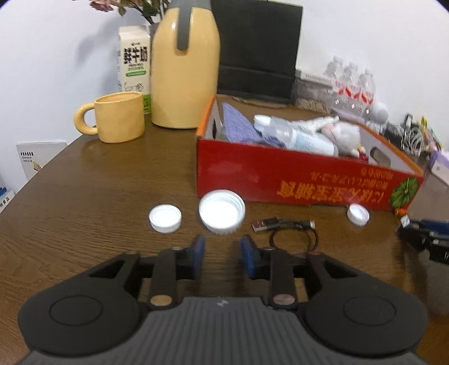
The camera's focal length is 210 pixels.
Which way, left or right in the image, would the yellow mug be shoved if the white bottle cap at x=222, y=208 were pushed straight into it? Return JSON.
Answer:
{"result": "left"}
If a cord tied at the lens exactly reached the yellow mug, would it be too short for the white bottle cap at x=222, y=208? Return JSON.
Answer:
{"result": "no"}
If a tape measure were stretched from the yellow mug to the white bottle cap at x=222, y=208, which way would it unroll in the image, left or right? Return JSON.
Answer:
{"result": "right"}
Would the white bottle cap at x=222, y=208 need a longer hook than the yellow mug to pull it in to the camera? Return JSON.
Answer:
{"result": "no"}
